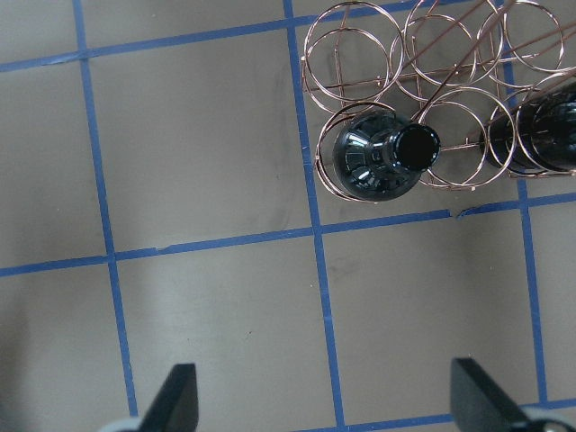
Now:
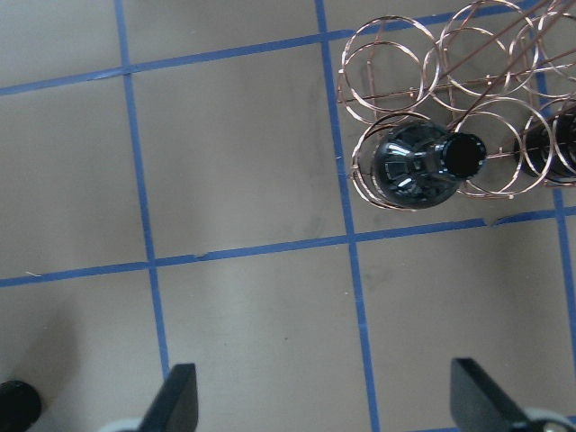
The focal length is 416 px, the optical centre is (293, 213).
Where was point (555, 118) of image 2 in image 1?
[519, 108]
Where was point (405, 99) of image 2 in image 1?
[373, 88]
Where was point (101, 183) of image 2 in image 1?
[56, 173]
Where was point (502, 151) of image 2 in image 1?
[468, 142]
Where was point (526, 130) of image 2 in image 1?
[492, 120]
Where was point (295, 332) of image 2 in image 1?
[260, 326]
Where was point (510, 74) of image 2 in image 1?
[476, 63]
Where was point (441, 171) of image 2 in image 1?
[394, 164]
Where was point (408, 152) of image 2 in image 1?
[366, 143]
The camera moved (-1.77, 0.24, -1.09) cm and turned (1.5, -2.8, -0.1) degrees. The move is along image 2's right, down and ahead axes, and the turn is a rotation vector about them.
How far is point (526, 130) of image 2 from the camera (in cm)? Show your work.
Same point in image 1: (492, 120)
Lens distortion: small
With the camera's turn undone = (492, 120) rotated by (-1.5, 2.8, 0.1) degrees = (517, 130)
Parallax in x = 517 - 526 = -9 px, too small to triangulate
Depth by eye ≈ 42.6 cm
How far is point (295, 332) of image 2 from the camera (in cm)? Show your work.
Same point in image 1: (260, 326)
Lens distortion: small
With the camera's turn undone = (260, 326) rotated by (-1.5, 2.8, 0.1) degrees = (280, 337)
Parallax in x = 280 - 295 = -15 px
Pixels from centre = 280 - 293 = -13 px
Depth = (focal length * move right - pixels from centre * move ahead) / parallax = (416 * (-1.77) - (-13) * (-1.09)) / (-15) = (-736.32 - 14.17) / (-15) = -750.49 / (-15) = 50.0 cm
